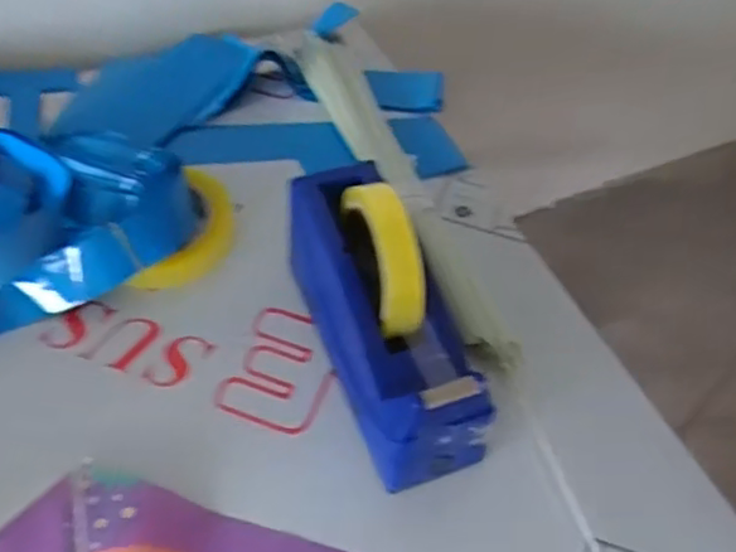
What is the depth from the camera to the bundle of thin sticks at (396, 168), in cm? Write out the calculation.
Edges: (309, 33), (504, 358)
Physical size across the line of sight ~ 32.2 cm
Size in the image = sqrt((504 - 309)**2 + (358 - 33)**2) = 379 px
Focal length ~ 760 px
Distance from the camera = focal length * physical size / size in the image = 760 * 32.2 / 379 = 64.6 cm
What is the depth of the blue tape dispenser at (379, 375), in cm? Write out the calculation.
Edges: (322, 172), (451, 472)
Physical size across the line of sight ~ 21.3 cm
Size in the image = sqrt((451 - 322)**2 + (472 - 172)**2) = 327 px
Distance from the camera = focal length * physical size / size in the image = 760 * 21.3 / 327 = 49.5 cm
